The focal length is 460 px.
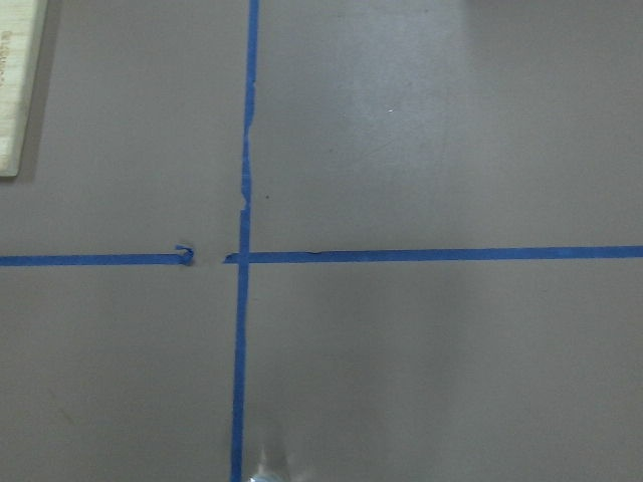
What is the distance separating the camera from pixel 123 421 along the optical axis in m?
0.409

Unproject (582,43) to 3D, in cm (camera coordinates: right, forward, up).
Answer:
(24.2, 43.2, 18.3)

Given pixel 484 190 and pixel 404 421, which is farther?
pixel 484 190

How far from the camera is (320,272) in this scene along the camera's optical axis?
1.367 ft

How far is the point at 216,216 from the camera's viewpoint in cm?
43.7

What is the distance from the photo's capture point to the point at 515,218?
1.337 ft

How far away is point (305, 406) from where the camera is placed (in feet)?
1.297

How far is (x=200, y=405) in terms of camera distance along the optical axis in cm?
40.5

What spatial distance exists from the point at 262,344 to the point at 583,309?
0.273 meters

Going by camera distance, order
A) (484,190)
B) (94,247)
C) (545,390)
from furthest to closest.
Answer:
(94,247)
(484,190)
(545,390)

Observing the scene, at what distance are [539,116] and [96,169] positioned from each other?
42.4 centimetres

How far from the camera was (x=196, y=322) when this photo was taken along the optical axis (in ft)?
1.376

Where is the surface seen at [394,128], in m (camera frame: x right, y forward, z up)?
(0.067, 0.436, 0.105)

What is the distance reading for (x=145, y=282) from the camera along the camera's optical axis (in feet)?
1.417

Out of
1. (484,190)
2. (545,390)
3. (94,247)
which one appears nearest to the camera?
(545,390)

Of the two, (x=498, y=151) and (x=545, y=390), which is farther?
(x=498, y=151)

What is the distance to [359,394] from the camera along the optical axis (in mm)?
393

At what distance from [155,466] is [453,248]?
0.320m

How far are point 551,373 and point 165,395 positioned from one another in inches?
12.93

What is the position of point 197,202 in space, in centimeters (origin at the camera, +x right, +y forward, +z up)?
(-11.9, 44.2, 3.5)

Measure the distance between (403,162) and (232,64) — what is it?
199 millimetres

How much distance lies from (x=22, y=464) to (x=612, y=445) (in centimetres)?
49.9

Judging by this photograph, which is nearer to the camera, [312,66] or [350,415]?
[350,415]
